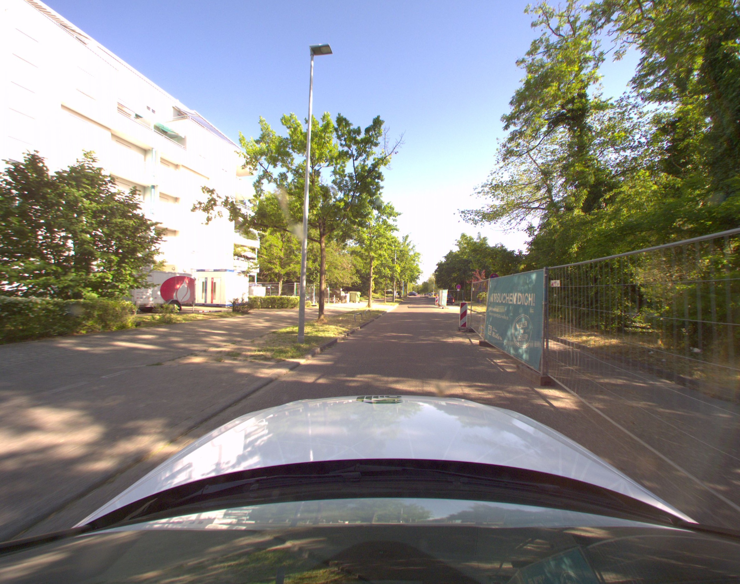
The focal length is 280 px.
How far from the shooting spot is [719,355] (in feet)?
20.2

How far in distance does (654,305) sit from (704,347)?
1268 mm

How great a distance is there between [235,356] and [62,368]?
8.82 feet

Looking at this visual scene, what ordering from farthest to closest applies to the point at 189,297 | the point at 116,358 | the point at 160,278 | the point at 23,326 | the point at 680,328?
the point at 189,297, the point at 160,278, the point at 680,328, the point at 23,326, the point at 116,358

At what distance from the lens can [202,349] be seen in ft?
21.9

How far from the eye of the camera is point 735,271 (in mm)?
6300

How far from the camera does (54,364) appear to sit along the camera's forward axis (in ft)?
16.4

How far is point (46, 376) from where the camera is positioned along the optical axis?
438cm

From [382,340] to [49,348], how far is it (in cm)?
788

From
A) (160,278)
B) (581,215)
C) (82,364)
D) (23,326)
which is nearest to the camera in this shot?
(82,364)

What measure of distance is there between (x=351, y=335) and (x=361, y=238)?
13678 mm

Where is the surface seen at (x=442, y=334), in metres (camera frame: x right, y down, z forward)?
(2.43, 1.60, 10.06)

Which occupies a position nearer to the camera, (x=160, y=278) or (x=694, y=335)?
(x=694, y=335)

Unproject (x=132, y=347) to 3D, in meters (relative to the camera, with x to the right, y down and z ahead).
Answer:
(-5.75, 1.34, 6.56)

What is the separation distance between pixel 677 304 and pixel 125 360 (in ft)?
39.6

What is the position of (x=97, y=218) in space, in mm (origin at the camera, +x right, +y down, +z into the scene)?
(-8848, -2257, 8826)

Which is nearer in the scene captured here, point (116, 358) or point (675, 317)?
point (116, 358)

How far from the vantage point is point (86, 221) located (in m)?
7.98

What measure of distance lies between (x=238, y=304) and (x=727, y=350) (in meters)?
18.4

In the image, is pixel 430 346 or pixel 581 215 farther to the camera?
pixel 581 215

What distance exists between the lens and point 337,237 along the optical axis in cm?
2560

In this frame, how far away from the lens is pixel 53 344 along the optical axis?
20.9 feet

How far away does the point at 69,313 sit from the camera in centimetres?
725
